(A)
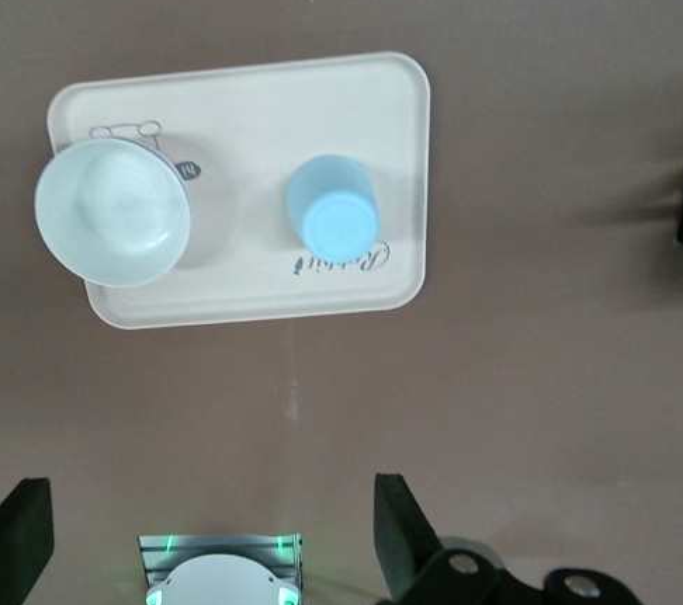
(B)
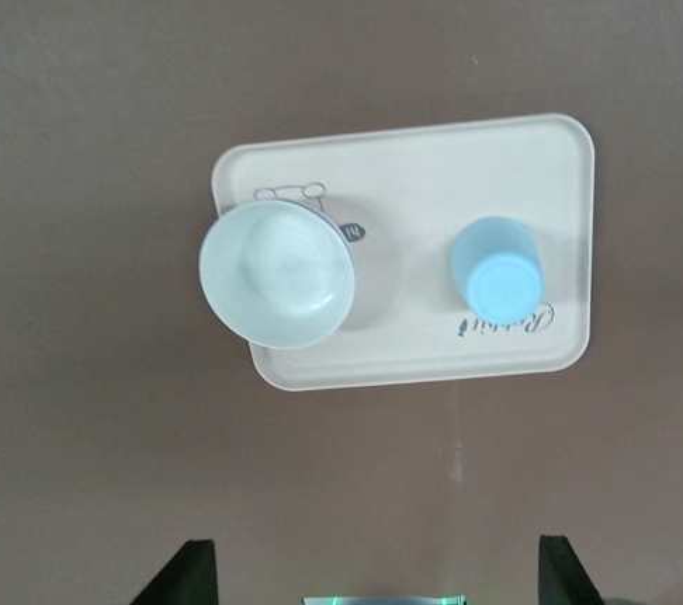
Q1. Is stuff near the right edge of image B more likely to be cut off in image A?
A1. no

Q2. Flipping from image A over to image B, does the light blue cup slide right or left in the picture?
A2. right

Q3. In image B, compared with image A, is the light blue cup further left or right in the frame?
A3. right

